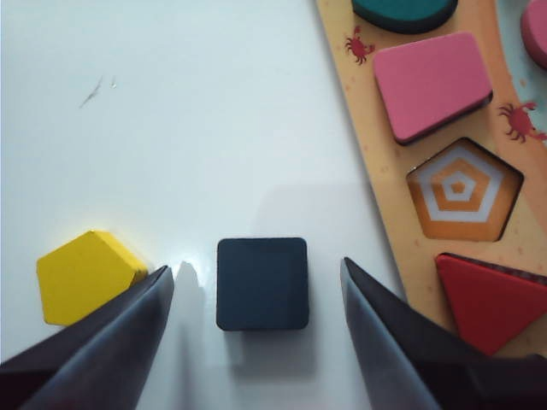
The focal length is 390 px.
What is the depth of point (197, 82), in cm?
15.3
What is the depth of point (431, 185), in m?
0.138
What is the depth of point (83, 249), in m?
0.135
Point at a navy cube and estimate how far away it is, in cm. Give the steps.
Pixel: (261, 283)
Endpoints: (262, 237), (262, 330)
Apparent size = 330 - 237 = 93 px
Physical size ≈ 3.2 cm
Depth = focal length · physical size / apparent size = 390 · 3.2 / 93 = 13.4 cm
